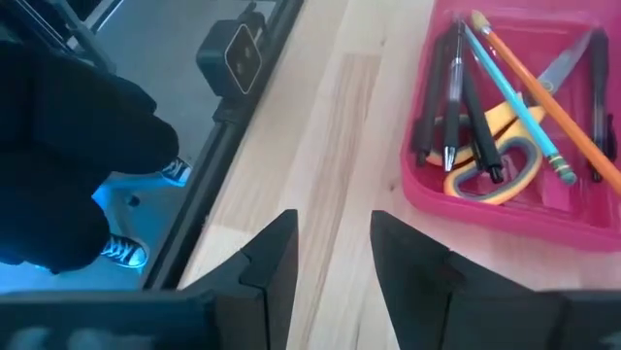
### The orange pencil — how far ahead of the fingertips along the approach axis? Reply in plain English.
It's 4.0 in.

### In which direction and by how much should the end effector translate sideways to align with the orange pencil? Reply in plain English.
6.4 in to the right, roughly.

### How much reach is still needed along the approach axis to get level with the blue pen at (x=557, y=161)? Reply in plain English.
3.5 in more.

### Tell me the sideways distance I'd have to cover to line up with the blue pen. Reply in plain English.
It comes to 5.6 in to the right.

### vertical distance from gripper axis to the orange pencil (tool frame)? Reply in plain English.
0.3 in up in the tool frame.

